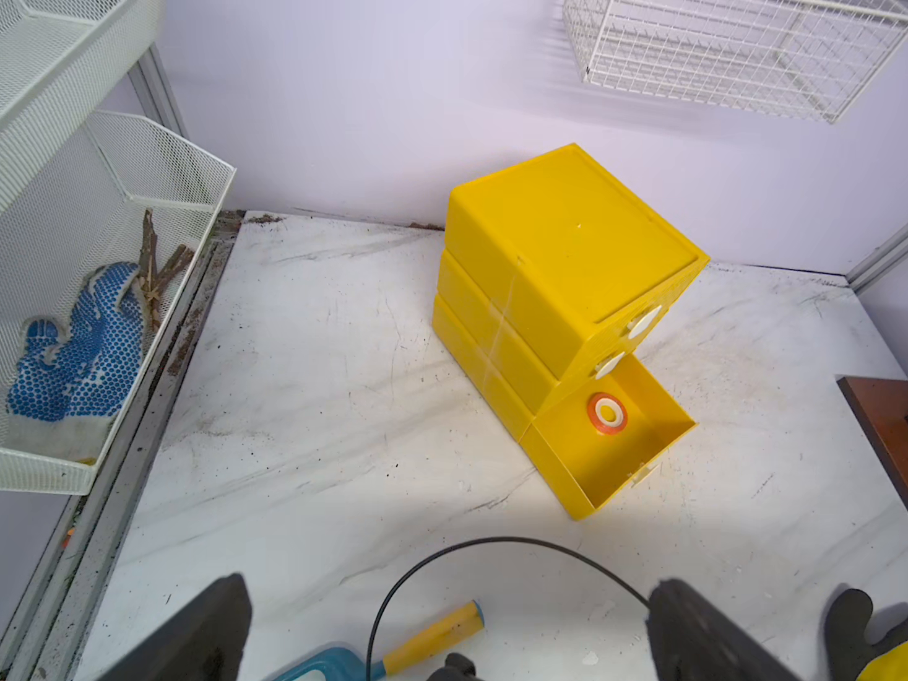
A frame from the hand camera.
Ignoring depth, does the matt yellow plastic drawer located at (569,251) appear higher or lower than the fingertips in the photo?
higher
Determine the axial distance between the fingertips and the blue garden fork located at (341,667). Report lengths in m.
0.165
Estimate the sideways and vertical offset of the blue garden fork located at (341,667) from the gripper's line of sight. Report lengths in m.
0.103 left, 0.320 down
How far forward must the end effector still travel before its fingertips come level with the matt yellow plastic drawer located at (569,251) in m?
0.343
